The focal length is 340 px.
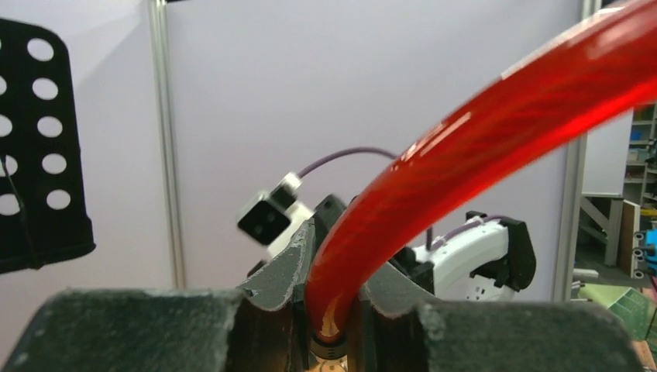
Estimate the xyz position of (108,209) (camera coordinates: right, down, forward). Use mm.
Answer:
(-539, 49, 792)

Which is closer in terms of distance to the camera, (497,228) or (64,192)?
(64,192)

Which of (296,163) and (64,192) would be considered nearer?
(64,192)

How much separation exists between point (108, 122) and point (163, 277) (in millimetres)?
453

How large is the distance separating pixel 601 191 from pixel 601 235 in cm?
56.5

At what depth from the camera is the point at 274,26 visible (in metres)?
0.835

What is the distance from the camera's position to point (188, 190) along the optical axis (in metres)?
0.972

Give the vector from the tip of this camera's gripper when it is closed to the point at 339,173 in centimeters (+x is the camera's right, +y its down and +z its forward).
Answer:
(1.4, -5.8, 70.0)

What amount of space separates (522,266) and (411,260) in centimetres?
22.7

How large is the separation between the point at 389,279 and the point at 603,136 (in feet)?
13.395

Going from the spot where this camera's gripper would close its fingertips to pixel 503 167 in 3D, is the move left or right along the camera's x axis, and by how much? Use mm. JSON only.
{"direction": "right", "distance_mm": 27}

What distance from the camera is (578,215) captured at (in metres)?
0.706

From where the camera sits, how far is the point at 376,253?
67mm

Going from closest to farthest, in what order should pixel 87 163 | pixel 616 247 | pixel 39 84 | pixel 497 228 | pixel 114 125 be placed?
1. pixel 39 84
2. pixel 497 228
3. pixel 87 163
4. pixel 114 125
5. pixel 616 247

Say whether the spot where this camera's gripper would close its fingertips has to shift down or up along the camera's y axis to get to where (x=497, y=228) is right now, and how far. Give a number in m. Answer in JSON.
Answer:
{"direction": "down", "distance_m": 0.041}

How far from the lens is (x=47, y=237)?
1.263ft

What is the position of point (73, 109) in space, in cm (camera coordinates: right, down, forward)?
(-31.3, -9.6, 39.8)

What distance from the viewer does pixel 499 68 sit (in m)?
0.721

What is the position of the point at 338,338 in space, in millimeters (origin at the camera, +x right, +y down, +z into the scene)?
(1, 41, 92)

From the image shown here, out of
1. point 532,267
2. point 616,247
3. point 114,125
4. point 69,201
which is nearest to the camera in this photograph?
point 69,201

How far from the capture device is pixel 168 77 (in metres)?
0.931

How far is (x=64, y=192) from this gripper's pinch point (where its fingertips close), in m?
0.405

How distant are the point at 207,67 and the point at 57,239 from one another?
0.639 m

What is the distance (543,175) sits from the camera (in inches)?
28.46

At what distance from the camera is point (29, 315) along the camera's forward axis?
0.635 m

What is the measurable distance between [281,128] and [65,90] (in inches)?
20.25

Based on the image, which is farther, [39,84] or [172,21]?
[172,21]
